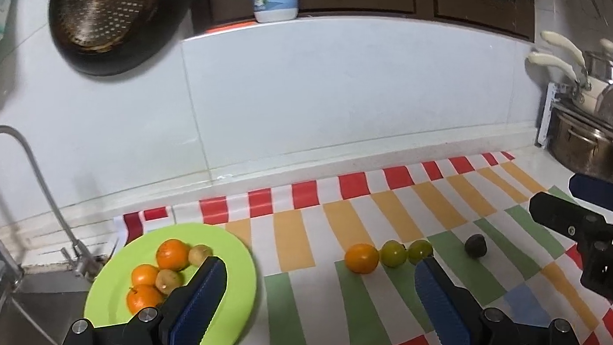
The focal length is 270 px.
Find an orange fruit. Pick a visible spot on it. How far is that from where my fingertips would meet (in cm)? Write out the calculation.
Where the fingertips would meet: at (320, 257), depth ~ 13.1 cm
Orange fruit: at (361, 256), depth ~ 26.4 cm
Forward = object depth - fingertip depth = 26.4 - 13.1 = 13.3 cm
Right of the fingertips ~ 4.2 cm
Down from the fingertips ~ 3.5 cm
Total distance = sqrt(forward**2 + right**2 + down**2) = sqrt(13.3**2 + 4.2**2 + 3.5**2) = 14.4 cm
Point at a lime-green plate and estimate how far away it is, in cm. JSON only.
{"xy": [105, 306], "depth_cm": 21.3}
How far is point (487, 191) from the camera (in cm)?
37.6
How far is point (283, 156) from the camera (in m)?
0.388
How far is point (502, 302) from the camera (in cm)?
21.3
